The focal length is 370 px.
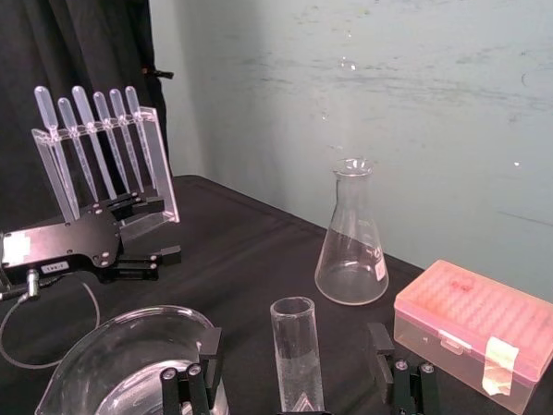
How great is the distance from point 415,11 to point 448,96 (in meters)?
0.15

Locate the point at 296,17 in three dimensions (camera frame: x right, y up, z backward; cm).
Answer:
(4.3, 41.9, -80.0)

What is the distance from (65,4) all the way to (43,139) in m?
0.53

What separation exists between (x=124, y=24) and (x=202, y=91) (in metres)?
0.39

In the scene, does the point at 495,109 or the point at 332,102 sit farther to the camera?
the point at 332,102

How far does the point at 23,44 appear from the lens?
2.937 feet

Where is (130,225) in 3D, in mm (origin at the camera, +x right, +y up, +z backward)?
(-234, -28, -581)

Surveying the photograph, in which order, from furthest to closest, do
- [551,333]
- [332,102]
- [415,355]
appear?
[332,102], [415,355], [551,333]

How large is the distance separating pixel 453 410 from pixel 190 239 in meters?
0.41

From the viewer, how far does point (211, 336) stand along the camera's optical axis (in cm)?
16.5

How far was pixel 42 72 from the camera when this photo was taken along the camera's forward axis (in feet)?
3.03

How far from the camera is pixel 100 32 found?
0.79 metres

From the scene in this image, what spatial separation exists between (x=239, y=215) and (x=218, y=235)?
0.07 metres

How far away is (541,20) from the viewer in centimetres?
49.2

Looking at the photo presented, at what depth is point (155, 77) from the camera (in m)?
1.14

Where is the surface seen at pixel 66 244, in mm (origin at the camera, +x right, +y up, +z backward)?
(-196, -35, -336)

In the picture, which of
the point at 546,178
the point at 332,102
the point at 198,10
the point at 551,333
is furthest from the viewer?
the point at 198,10

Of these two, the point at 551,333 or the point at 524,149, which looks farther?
the point at 524,149

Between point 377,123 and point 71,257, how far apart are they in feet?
2.01

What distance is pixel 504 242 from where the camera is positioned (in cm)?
63.5

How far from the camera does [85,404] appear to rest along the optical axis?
223mm

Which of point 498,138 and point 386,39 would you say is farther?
point 386,39

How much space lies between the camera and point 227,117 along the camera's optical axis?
1.16 m
